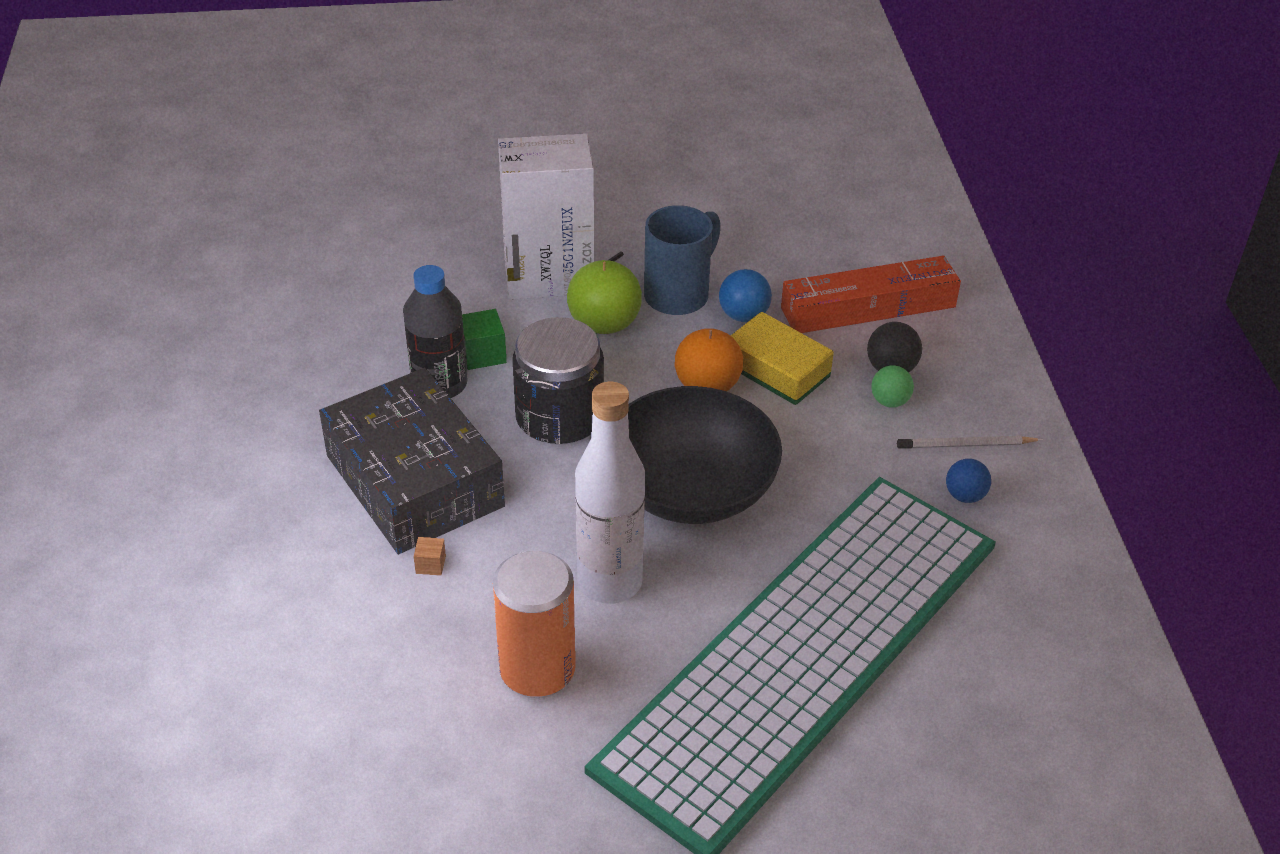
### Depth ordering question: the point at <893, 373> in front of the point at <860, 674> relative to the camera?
No.

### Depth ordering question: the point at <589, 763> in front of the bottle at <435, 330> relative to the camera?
Yes.

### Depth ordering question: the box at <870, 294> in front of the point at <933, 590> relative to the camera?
No.

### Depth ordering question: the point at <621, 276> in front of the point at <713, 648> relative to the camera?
No.

